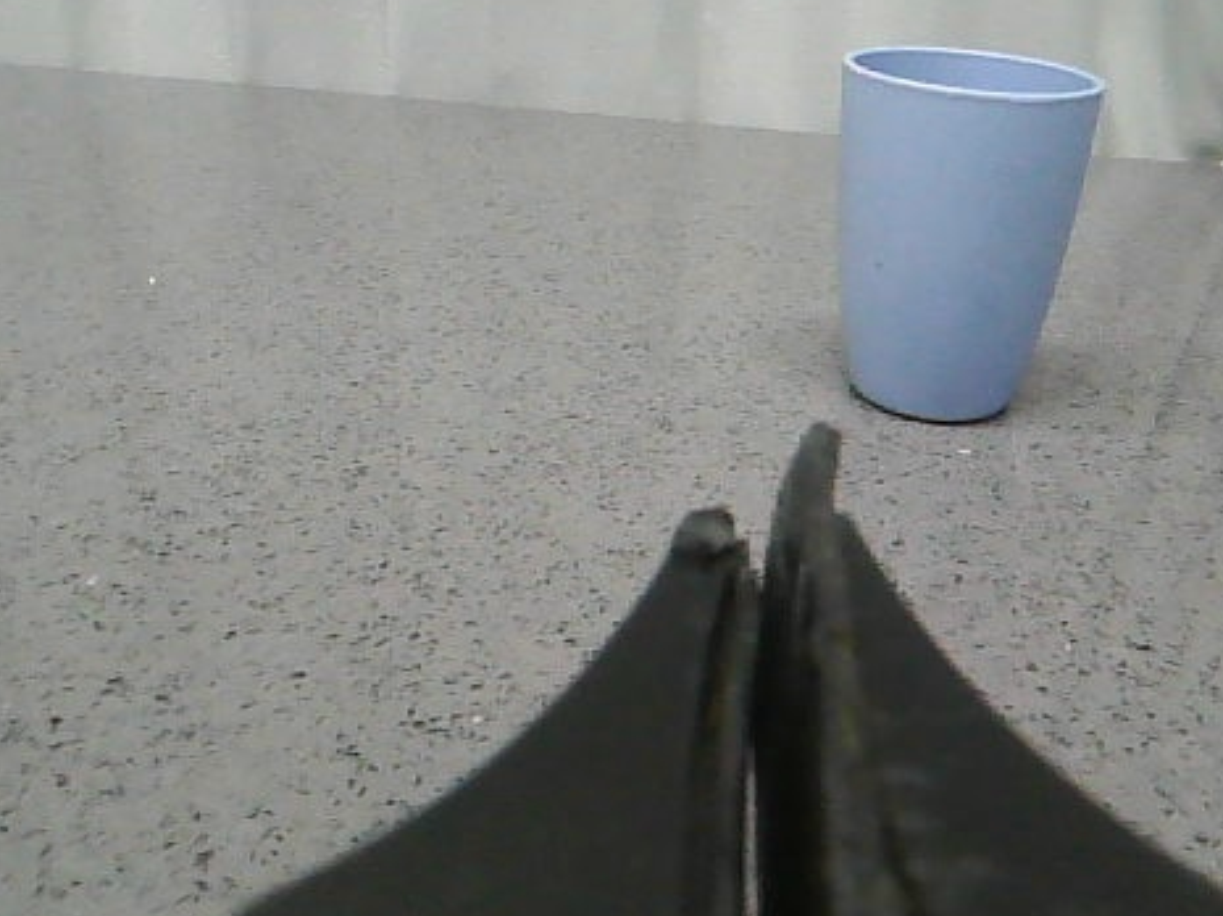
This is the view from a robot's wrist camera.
### From this photo, how wide is the blue cup near (969, 146)? Answer in cm. Roughly is fine. Write numbers in words.
Seven centimetres.

### how long the blue cup near (969, 146) is? Answer in cm. Roughly is fine. Write numbers in words.
Twelve centimetres.

### Tell me the distance from the viewpoint to the blue cup near (969, 146). Answer in cm. Roughly is fine. Write numbers in words.
Thirty-six centimetres.

